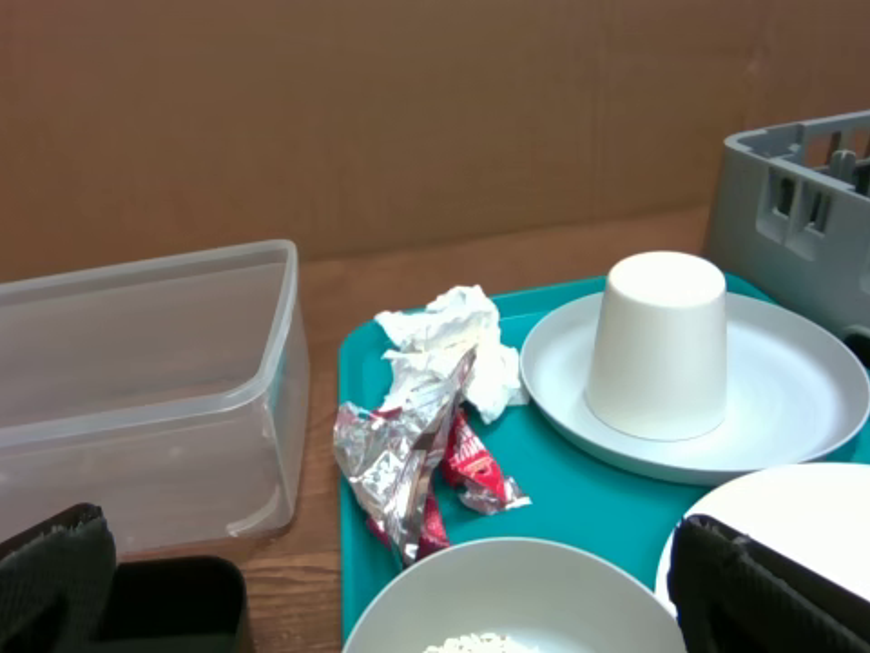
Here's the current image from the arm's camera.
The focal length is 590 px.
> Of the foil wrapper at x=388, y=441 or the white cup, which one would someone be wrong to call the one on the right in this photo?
The foil wrapper
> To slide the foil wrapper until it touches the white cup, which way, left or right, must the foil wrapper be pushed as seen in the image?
Right
